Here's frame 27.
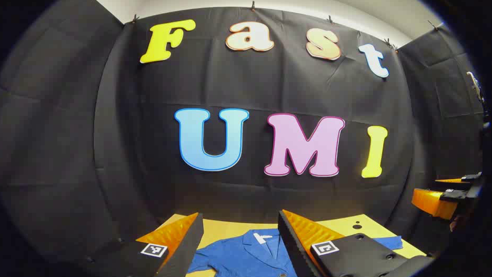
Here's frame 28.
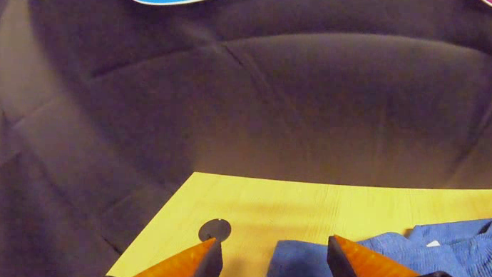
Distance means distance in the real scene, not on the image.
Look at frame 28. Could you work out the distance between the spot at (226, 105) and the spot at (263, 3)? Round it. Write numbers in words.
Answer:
eighteen centimetres
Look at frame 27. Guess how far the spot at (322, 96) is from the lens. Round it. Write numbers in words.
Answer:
seventy-three centimetres
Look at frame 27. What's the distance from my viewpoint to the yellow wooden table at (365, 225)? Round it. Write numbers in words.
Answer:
sixty centimetres
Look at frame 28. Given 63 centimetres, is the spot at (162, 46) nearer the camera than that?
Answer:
yes
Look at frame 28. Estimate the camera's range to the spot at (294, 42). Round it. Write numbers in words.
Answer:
twenty-four centimetres
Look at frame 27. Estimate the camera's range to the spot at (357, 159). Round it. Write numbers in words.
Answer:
seventy-three centimetres
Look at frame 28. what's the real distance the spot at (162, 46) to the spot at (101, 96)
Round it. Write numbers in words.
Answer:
twenty-four centimetres
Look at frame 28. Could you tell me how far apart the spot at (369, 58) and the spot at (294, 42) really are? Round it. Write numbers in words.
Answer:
nine centimetres
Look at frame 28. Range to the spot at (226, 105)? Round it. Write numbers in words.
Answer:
thirty-four centimetres
